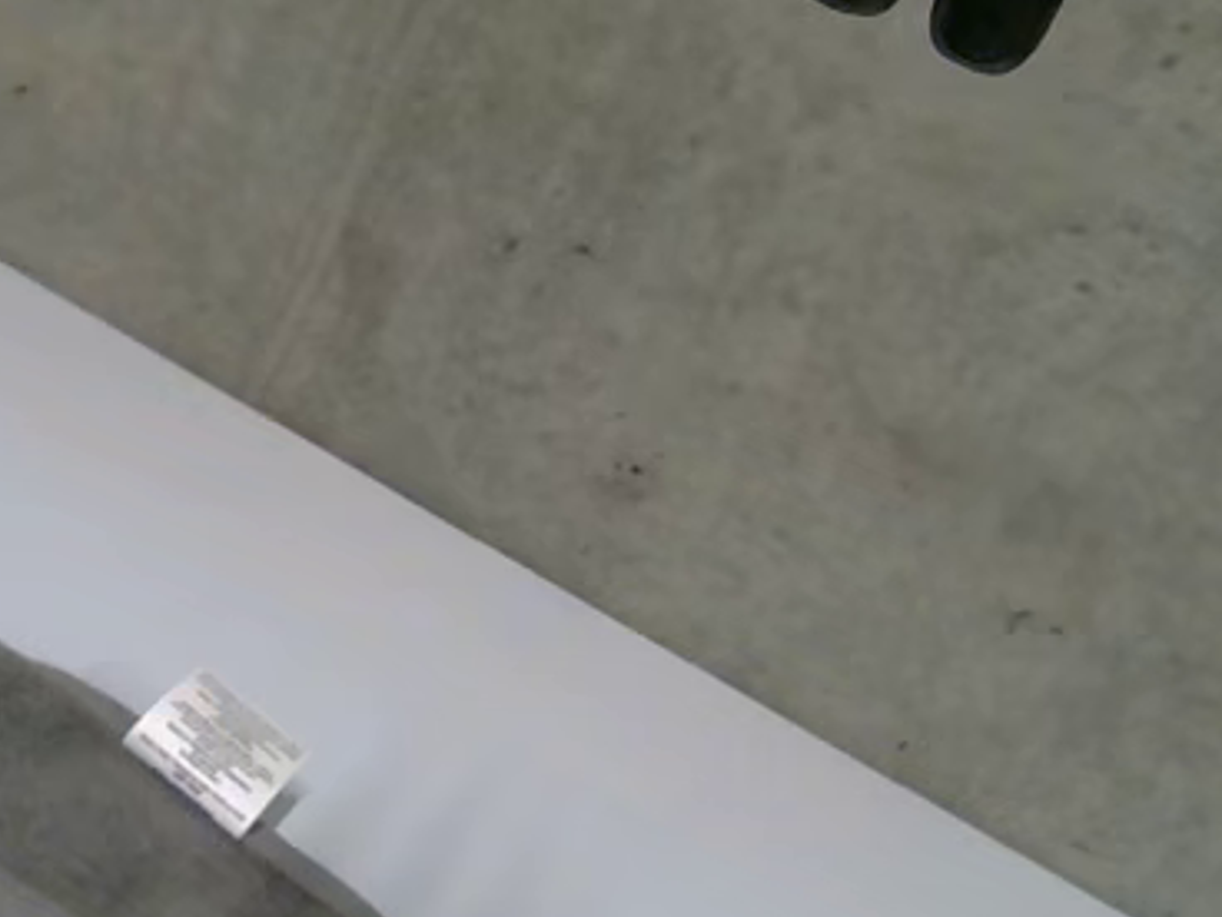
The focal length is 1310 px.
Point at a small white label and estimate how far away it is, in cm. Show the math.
Position in the image: (200, 735)
Edge pixels: (161, 704), (273, 797)
Span in pixels = √((273 − 161)² + (797 − 704)²) = 146 px
Actual span ≈ 4.4 cm
Depth = focal length × actual span / span in pixels = 1310 × 4.4 / 146 = 39.5 cm
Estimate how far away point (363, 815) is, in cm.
48.0
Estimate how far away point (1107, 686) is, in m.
0.636
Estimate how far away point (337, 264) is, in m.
0.728
